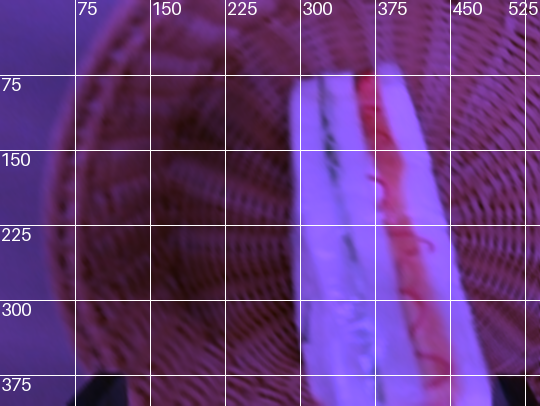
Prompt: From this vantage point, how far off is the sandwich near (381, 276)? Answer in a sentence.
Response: The distance from the camera to the sandwich near (381, 276) comes out to 8.1 in.

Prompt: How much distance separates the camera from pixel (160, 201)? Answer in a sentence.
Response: Measured from the camera, pixel (160, 201) is 11.4 in away.

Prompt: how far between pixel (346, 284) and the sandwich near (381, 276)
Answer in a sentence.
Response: The straight-line distance between pixel (346, 284) and the sandwich near (381, 276) is 0.5 in.

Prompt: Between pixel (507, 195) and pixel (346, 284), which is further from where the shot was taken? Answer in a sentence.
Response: For pixel (346, 284) versus pixel (507, 195), the deeper object is pixel (507, 195).

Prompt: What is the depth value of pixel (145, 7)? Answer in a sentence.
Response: The camera is separated from pixel (145, 7) by 8.9 in.

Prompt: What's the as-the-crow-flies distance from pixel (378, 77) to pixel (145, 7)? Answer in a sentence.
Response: distance from pixel (378, 77) to pixel (145, 7) is roughly 3.7 in

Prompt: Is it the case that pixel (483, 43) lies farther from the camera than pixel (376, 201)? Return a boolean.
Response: True

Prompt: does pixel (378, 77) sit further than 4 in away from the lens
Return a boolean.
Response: True

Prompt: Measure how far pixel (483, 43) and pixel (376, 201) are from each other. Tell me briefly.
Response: Straight-line distance, pixel (483, 43) to pixel (376, 201): 4.0 in.

